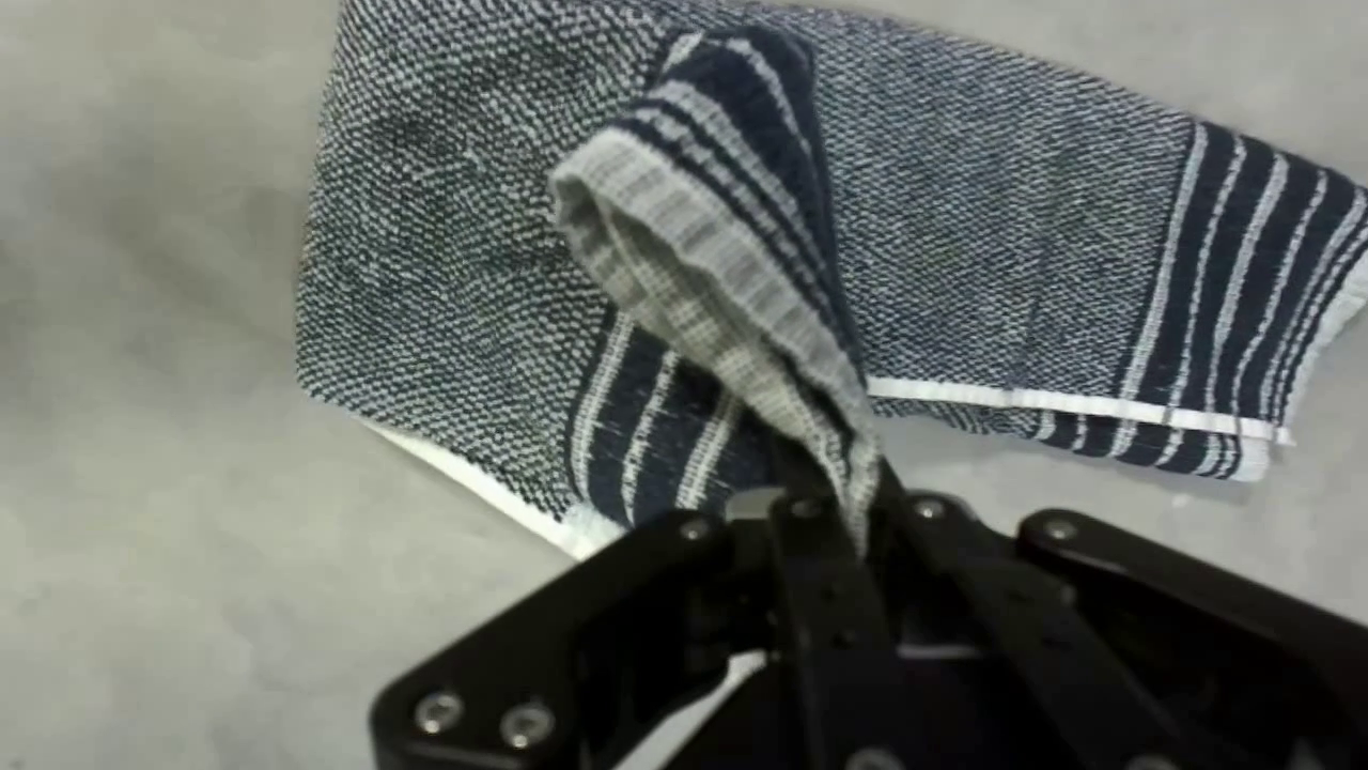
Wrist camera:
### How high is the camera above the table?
The camera is at 31.3 cm.

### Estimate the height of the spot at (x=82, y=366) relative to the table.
Its height is 0.0 cm.

